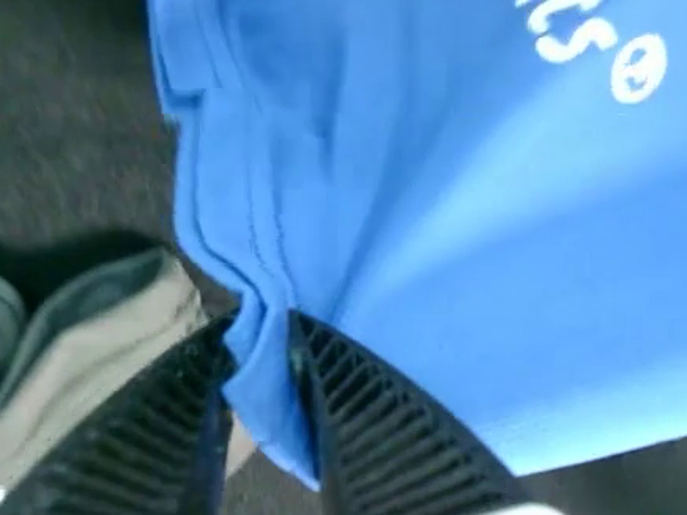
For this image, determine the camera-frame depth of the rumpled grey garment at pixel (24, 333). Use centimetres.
21.0
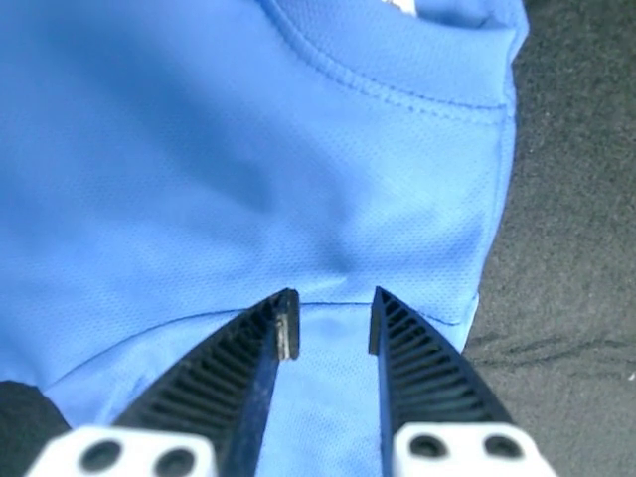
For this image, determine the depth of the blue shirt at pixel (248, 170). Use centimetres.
13.7
